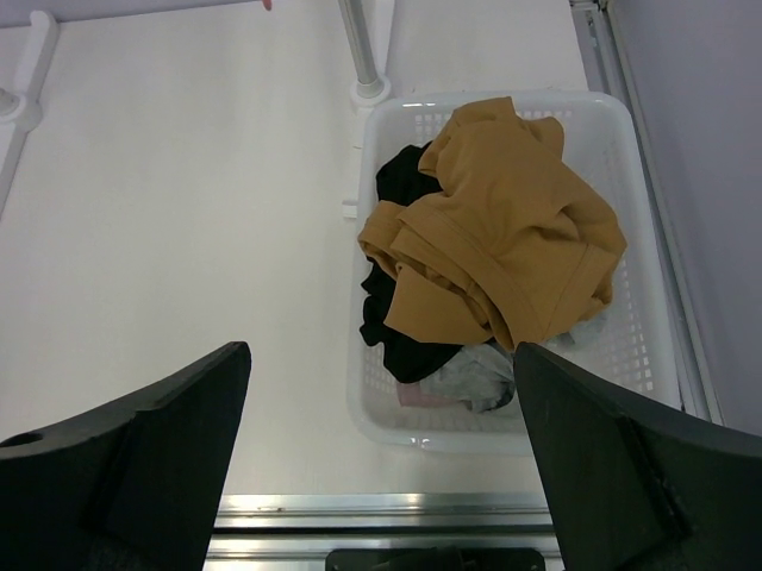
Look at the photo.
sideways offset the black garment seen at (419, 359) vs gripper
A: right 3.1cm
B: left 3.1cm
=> A
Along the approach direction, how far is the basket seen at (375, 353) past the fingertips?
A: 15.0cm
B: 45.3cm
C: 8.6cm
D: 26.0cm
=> A
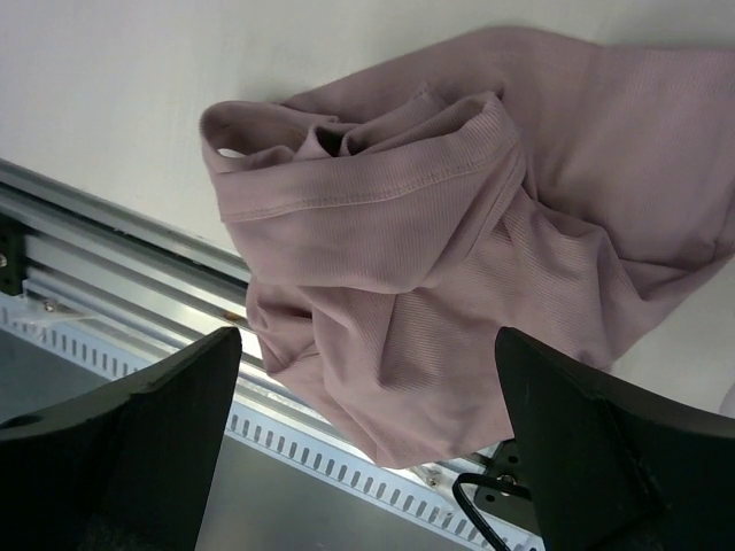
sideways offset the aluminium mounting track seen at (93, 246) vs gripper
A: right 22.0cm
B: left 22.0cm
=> B
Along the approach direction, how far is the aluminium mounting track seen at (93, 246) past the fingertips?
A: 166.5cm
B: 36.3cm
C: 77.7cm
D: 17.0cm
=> D
